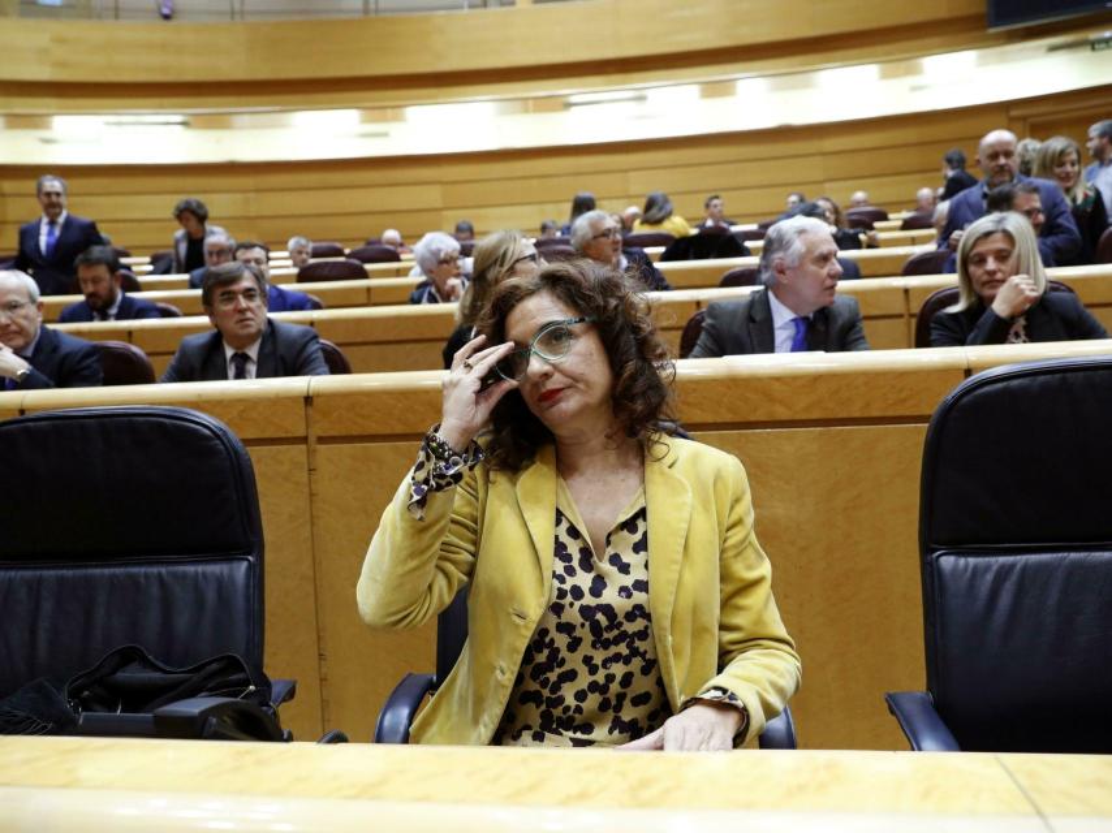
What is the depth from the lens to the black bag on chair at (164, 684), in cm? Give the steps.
Edge pixels: (64, 689), (267, 681)
Physical size across the view ≈ 27.3 cm
Size in the image = √((267 - 64)² + (689 - 681)²) = 203 px
Focal length ≈ 1090 px
Distance from the camera = focal length · physical size / size in the image = 1090 · 27.3 / 203 = 146.6 cm
